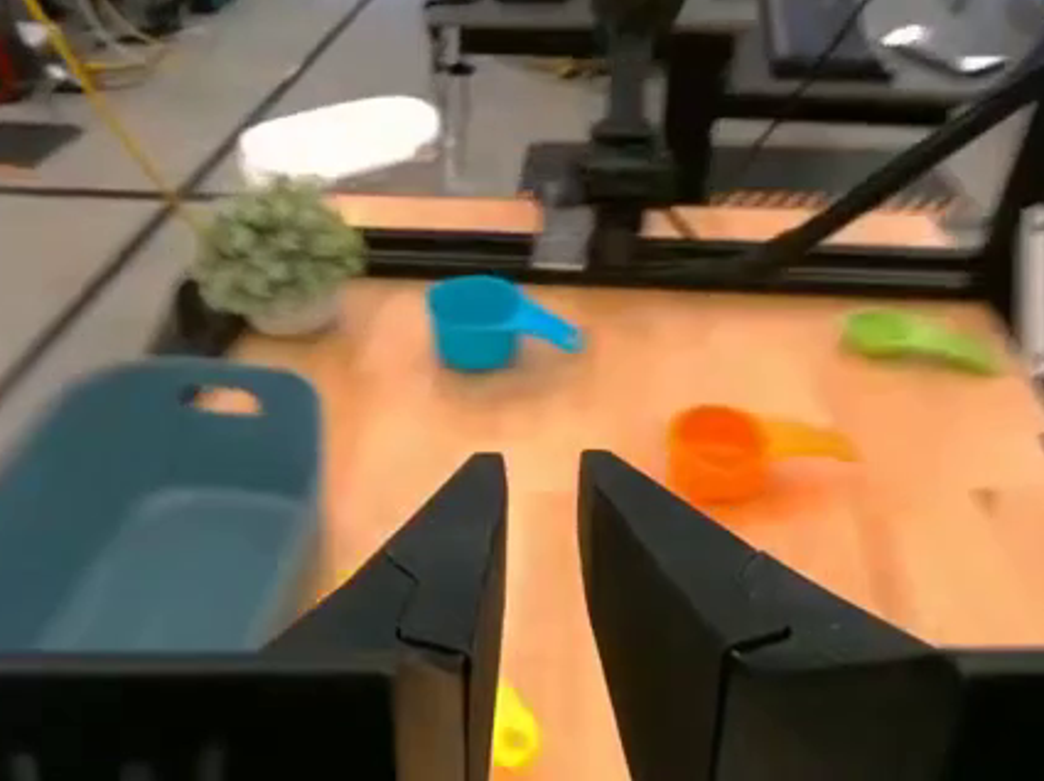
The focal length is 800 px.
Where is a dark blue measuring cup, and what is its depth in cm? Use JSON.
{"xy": [482, 308], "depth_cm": 71.9}
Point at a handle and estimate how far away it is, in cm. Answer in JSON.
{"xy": [536, 322], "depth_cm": 67.7}
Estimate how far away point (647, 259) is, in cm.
81.9
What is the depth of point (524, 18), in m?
1.059
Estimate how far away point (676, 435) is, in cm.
60.4
